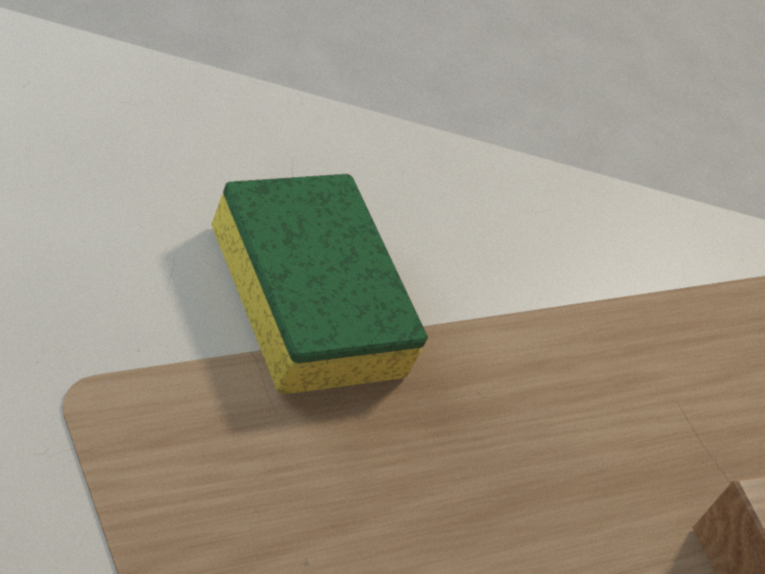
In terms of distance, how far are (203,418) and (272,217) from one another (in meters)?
0.088

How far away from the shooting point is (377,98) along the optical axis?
180.3 centimetres

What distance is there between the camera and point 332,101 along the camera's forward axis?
0.714 meters

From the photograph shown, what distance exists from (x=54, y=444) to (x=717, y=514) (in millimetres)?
250

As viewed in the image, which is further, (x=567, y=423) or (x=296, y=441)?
(x=567, y=423)

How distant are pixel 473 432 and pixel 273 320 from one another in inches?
3.59

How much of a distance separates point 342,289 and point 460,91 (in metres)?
1.280

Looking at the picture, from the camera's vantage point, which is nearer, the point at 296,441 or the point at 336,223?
the point at 296,441

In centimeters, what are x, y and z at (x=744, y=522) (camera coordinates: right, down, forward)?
(13.5, 8.8, 58.7)

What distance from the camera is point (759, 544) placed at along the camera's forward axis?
580mm

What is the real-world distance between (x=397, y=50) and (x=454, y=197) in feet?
3.924

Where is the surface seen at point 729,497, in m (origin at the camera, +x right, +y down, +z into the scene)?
(0.131, 0.080, 0.594)

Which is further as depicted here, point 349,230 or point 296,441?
point 349,230

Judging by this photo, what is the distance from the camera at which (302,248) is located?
611mm

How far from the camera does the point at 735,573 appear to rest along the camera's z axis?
593 millimetres

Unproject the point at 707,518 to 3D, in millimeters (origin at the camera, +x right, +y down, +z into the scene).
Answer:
(125, 89, 607)

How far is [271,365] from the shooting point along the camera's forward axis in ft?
1.957

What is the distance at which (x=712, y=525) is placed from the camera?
60.4 centimetres

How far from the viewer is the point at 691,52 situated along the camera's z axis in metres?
2.059

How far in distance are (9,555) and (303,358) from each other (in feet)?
0.418

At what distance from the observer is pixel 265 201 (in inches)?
24.43
